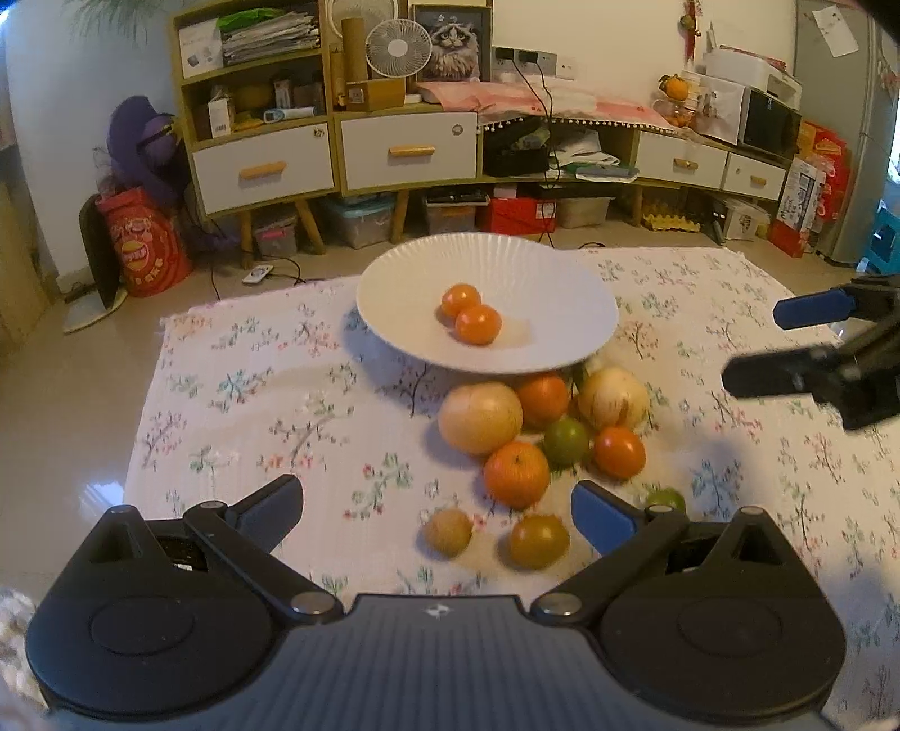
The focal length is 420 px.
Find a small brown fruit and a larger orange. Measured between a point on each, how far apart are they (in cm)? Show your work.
Small brown fruit: pixel (446, 531), depth ~ 20.1 cm
Larger orange: pixel (517, 473), depth ~ 22.0 cm
Difference in the image plane ~ 4.6 cm
Depth difference = 22.0 - 20.1 = 1.9 cm
Distance = sqrt(difference in the image plane**2 + depth difference**2) = sqrt(4.6**2 + 1.9**2) = 5.0 cm
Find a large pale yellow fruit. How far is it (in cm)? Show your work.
Location: (480, 417)
Edge pixels: (439, 428), (522, 413)
Size in the image = sqrt((522 - 439)**2 + (428 - 413)**2) = 84 px
True size ~ 5.0 cm
Distance from the camera = focal length * true size / size in the image = 420 * 5.0 / 84 = 25.0 cm
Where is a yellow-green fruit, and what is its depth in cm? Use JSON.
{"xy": [539, 541], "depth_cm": 19.5}
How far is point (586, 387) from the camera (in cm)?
27.1
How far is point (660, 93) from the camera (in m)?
1.152
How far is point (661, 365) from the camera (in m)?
0.317
